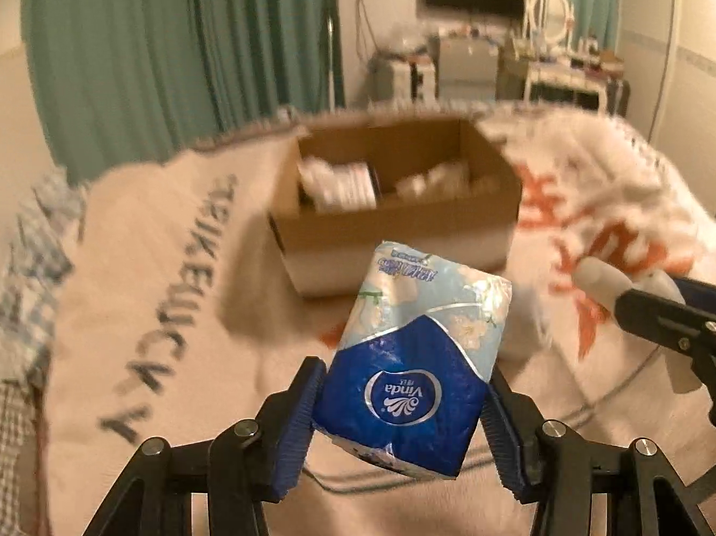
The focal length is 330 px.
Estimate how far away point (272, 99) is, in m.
1.876
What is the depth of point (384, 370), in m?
0.099
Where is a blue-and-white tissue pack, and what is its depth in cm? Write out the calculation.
Pixel: (405, 386)
Endpoints: (342, 337), (487, 388)
Size in the image = √((487 - 342)² + (388 - 337)²) = 154 px
Physical size ≈ 4.9 cm
Depth = focal length × physical size / size in the image = 330 × 4.9 / 154 = 10.5 cm
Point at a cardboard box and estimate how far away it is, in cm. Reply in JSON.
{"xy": [327, 251], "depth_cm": 26.8}
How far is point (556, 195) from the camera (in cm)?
43.5
